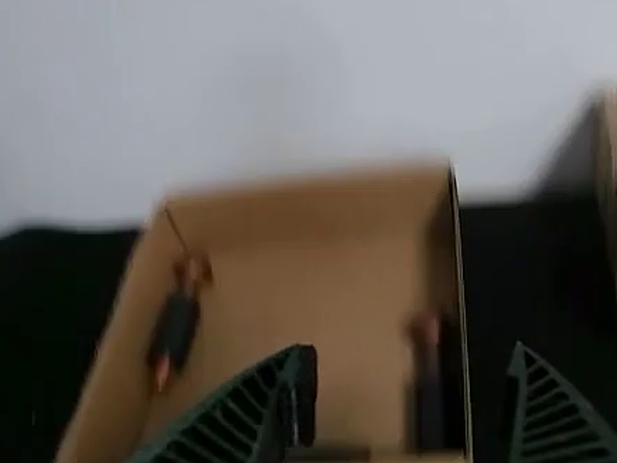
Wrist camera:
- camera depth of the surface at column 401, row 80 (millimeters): 335
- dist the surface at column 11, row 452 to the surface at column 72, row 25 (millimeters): 212
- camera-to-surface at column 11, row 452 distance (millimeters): 308
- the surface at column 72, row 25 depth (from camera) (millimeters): 335
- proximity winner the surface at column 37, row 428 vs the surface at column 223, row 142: surface at column 37, row 428
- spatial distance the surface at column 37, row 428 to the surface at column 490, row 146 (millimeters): 275
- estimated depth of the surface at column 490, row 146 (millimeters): 350
